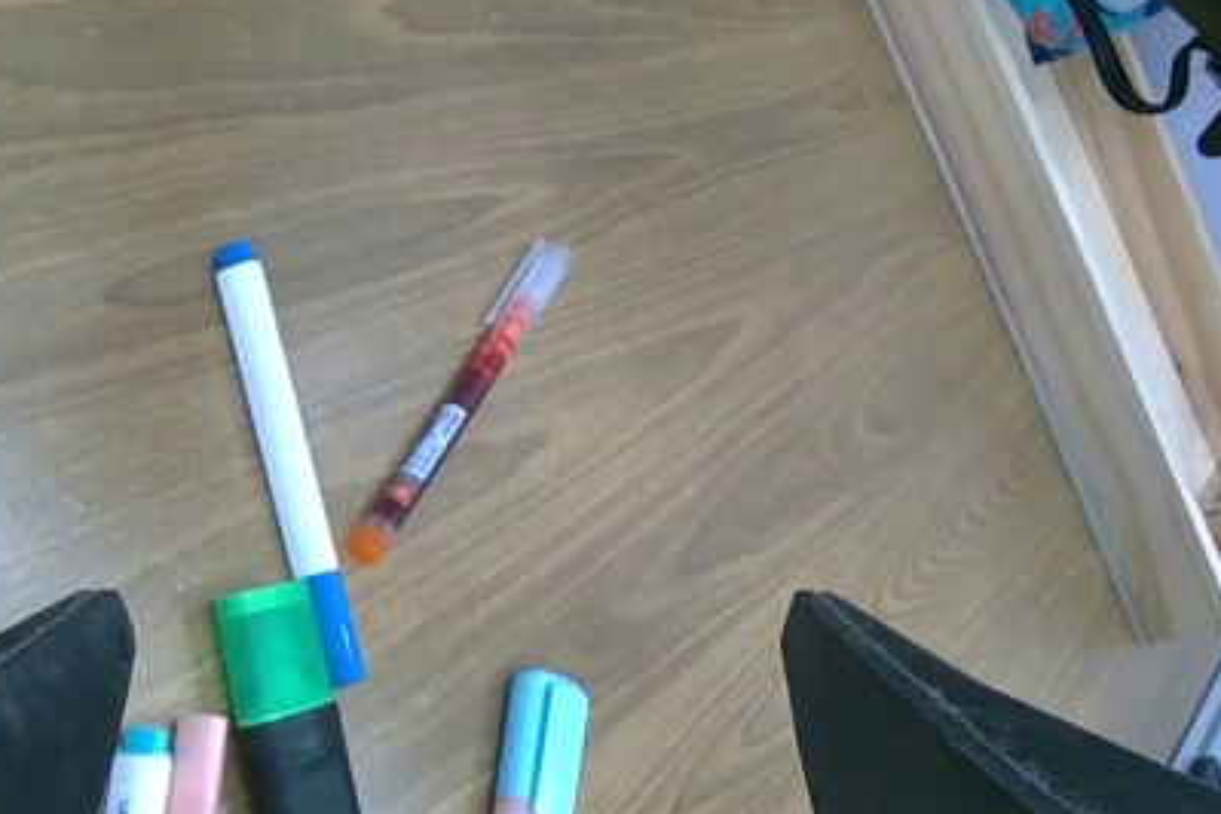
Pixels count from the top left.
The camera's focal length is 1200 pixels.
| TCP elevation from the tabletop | 16.0 cm |
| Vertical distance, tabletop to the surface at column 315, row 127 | 0.0 cm |
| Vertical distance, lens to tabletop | 27.5 cm |
